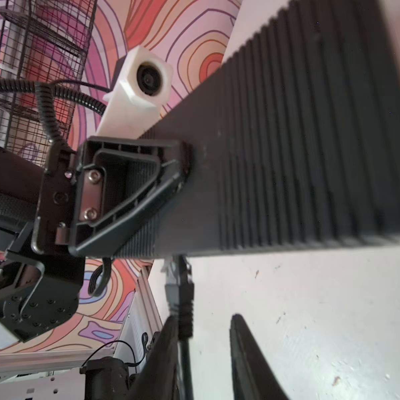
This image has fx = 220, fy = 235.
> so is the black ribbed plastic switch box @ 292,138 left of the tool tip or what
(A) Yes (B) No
B
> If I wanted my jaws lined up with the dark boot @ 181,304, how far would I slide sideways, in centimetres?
0.7 cm left
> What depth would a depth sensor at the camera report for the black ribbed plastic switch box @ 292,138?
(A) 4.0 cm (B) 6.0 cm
B
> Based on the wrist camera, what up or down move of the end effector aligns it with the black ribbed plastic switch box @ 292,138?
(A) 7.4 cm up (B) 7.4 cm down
A
